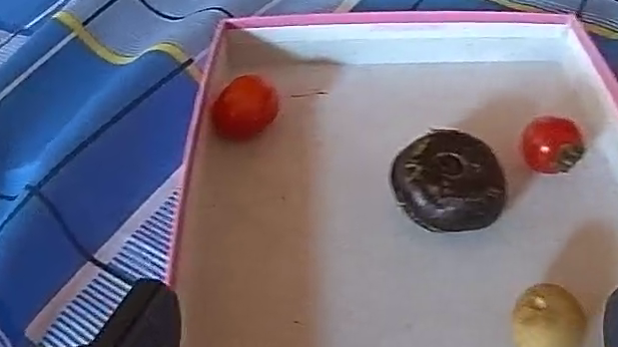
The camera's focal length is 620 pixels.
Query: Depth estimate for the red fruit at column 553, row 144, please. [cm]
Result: 25.5 centimetres.
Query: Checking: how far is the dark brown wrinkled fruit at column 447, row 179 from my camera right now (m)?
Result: 0.232 metres.
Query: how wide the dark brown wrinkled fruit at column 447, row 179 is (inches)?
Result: 1.7 inches.
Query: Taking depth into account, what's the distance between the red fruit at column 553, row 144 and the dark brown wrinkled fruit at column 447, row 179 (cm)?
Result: 5.4 centimetres.
